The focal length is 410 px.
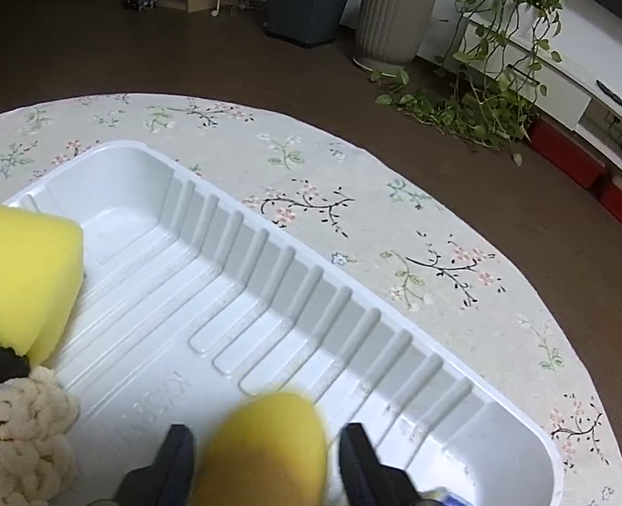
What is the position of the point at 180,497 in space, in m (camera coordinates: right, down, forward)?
(-0.030, 0.057, 0.079)

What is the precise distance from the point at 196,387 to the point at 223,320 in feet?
0.109

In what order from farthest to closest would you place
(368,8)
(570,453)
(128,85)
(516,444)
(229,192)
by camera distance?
(368,8), (128,85), (229,192), (570,453), (516,444)

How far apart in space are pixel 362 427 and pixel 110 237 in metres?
0.156

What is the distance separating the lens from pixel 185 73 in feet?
4.464

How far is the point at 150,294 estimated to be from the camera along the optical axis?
173 millimetres

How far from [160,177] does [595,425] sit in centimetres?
27.5

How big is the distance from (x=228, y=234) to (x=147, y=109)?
0.526 ft

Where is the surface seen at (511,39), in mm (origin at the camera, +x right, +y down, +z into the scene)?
(716, -788, 1169)

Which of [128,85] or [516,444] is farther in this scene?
[128,85]

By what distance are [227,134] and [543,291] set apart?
0.980 meters

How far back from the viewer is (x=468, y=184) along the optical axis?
117.8 centimetres

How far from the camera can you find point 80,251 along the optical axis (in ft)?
0.455

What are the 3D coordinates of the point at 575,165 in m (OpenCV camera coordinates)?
(1.091, -0.413, 1.397)

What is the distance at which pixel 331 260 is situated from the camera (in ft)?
0.684

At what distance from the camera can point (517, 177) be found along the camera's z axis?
51.09 inches

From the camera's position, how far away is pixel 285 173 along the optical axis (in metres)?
0.248

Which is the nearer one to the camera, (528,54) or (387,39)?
(528,54)

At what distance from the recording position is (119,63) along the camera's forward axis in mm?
1394

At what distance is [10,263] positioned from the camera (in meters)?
0.117

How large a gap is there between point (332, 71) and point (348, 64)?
0.451ft

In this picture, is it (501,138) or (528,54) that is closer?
(528,54)

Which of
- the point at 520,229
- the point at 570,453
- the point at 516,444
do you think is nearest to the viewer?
the point at 516,444
